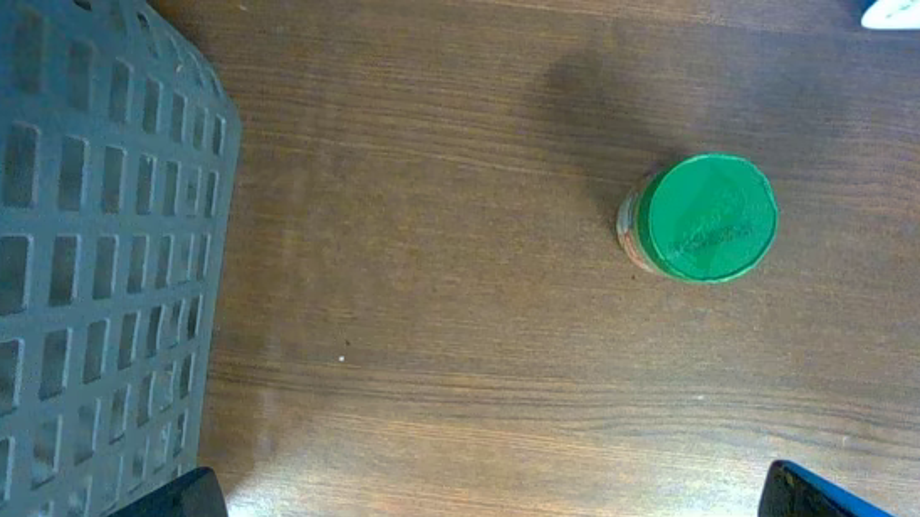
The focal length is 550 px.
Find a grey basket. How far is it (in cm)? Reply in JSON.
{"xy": [101, 126], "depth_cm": 21.5}
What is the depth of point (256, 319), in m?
0.372
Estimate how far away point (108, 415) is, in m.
0.261
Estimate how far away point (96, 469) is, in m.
0.258
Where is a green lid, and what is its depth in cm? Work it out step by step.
Location: (709, 210)
Endpoints: (638, 218), (776, 218)
Size in pixels = 776 - 638 = 138 px
Physical size: about 6.9 cm
Depth = focal length * physical size / size in pixels = 550 * 6.9 / 138 = 27.5 cm
